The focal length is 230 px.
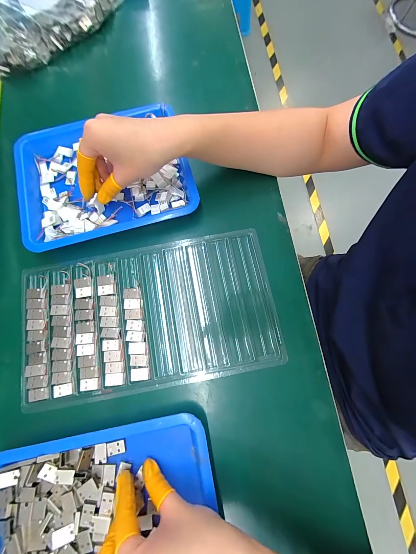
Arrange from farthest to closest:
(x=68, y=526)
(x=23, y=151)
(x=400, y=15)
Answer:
(x=400, y=15) > (x=23, y=151) > (x=68, y=526)

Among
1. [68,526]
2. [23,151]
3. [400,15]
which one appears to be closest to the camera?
[68,526]

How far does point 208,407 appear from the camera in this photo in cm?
25.7

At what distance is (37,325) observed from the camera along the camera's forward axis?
27.0 cm

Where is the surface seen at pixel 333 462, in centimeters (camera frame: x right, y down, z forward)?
(12.9, 19.0, 24.0)

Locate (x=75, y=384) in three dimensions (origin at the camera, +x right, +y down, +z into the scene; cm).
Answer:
(-14.4, 11.7, 25.6)

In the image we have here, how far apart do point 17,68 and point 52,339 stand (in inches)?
16.56

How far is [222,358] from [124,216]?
0.216 m

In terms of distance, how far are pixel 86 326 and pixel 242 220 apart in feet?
0.757

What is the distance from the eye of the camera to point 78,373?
0.848ft

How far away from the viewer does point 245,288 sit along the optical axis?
28.9cm

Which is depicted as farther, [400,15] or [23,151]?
[400,15]

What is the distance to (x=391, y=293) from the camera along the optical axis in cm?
24.7

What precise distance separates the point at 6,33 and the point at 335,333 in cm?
66.3

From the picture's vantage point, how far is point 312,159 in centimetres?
30.1

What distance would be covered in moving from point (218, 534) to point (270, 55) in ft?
6.370

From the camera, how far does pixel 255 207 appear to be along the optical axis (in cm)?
31.2

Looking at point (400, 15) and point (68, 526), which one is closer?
point (68, 526)

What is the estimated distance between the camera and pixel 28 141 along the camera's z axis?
0.312m

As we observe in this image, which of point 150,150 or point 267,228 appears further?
point 267,228

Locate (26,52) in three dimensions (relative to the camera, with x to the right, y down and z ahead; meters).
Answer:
(-0.275, -0.340, 0.354)

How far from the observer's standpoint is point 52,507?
220 millimetres

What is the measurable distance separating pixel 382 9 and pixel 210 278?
2.333m
